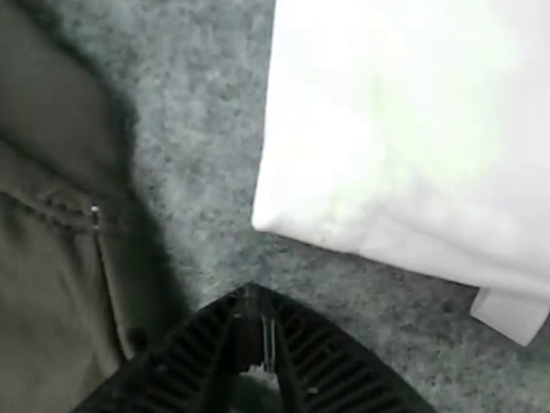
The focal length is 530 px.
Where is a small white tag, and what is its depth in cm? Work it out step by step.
Pixel: (510, 315)
Endpoints: (479, 289), (541, 326)
Size in the image = sqrt((541 - 479)^2 + (326 - 289)^2) = 72 px
Real size ≈ 1.6 cm
Depth = focal length * real size / size in the image = 530 * 1.6 / 72 = 11.8 cm
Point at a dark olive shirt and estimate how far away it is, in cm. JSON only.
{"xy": [4, 263], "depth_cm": 10.1}
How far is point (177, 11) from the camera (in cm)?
9.8
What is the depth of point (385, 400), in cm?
8.9
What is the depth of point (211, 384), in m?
0.096
